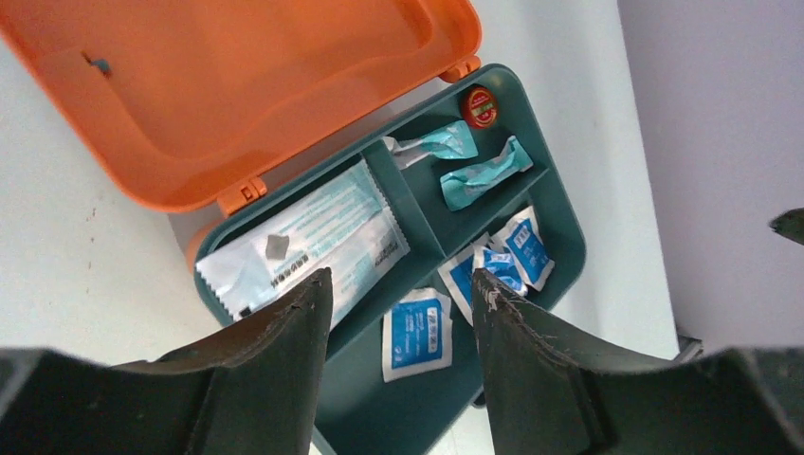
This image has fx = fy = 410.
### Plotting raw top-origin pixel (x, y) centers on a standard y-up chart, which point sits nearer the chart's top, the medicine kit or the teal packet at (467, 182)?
the teal packet

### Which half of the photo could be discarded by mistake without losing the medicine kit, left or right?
right

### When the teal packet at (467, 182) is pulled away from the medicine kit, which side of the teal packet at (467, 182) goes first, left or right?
right

